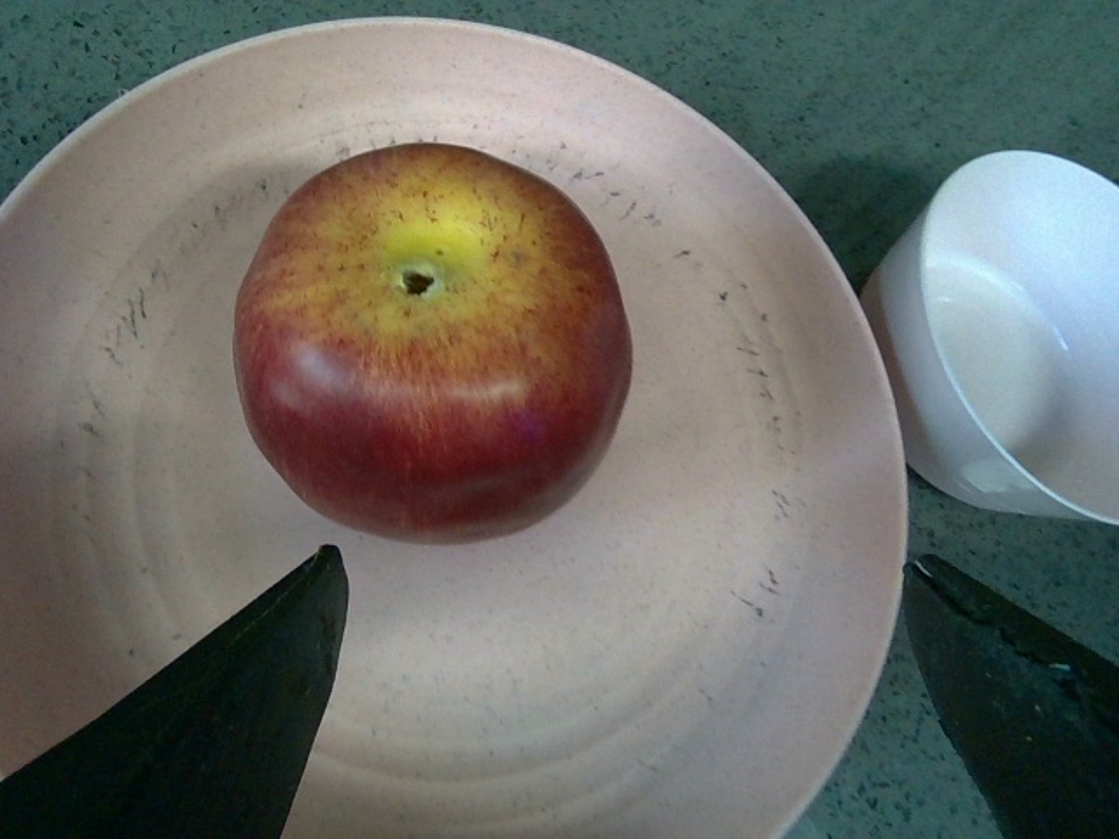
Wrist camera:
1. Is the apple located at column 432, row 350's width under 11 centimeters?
yep
